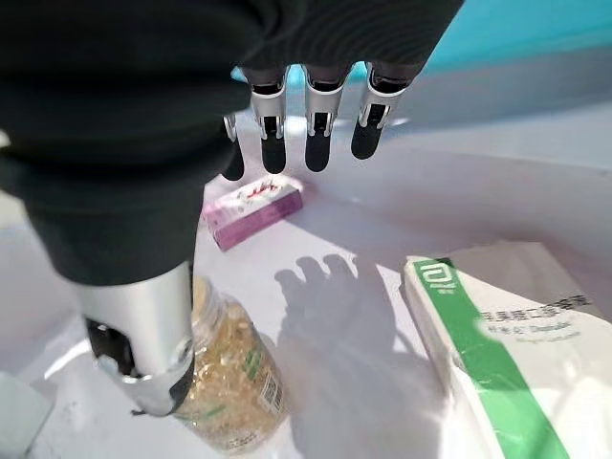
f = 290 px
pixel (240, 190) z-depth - 357 millimeters
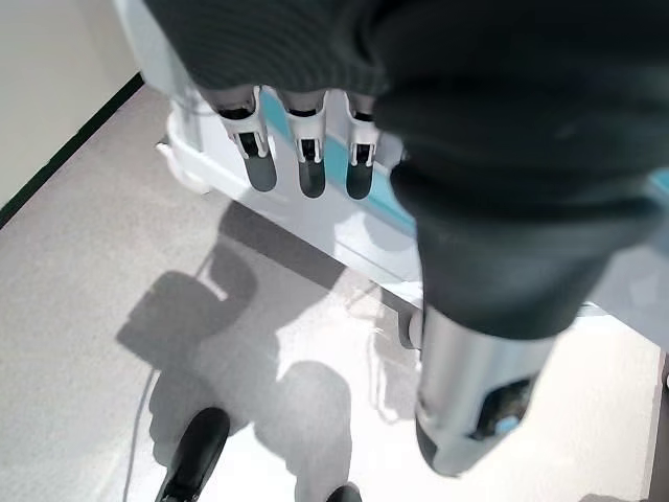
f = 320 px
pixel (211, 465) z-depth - 518 millimeters
